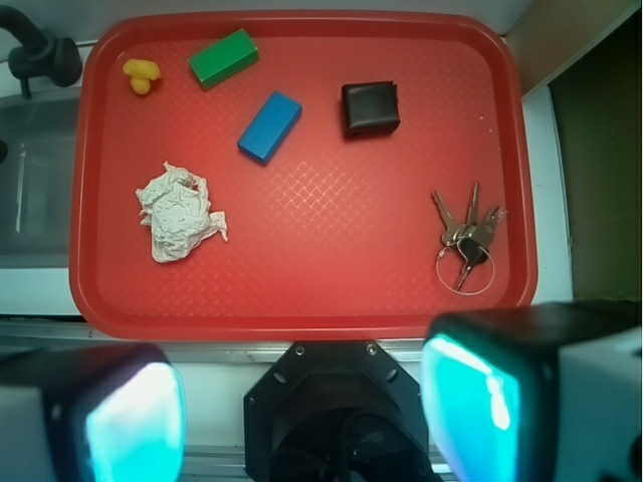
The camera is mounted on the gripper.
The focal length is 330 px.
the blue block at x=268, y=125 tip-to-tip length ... 6cm
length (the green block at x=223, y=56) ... 6cm
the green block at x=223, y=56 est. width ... 3cm
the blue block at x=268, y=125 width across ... 3cm
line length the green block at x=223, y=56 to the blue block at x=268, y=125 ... 8cm
